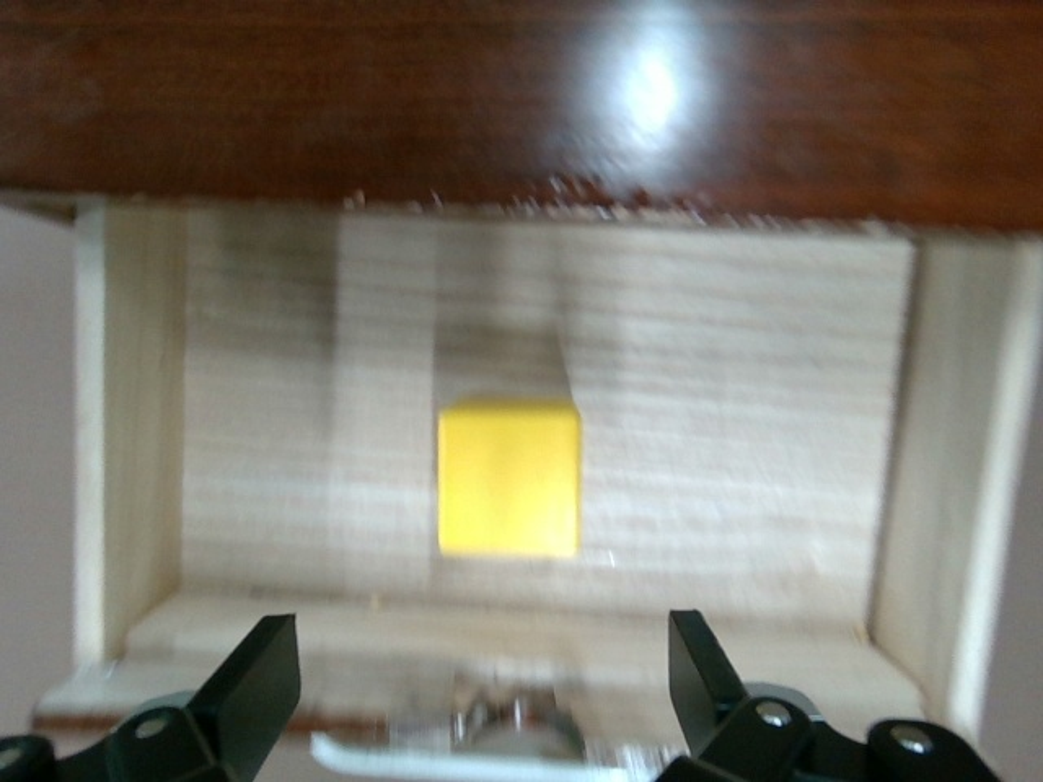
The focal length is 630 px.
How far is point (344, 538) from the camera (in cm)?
26.8
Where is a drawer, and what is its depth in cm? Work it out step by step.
Position in the image: (131, 489)
Opposite edges: (79, 460), (1012, 492)
Apparent size = √((1012 - 79)² + (492 - 460)²) = 934 px
Actual size ≈ 32.8 cm
Depth = focal length · actual size / apparent size = 630 · 32.8 / 934 = 22.1 cm
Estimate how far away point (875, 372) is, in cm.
26.1
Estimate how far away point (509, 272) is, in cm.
25.8
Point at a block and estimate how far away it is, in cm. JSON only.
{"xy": [509, 481], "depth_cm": 21.6}
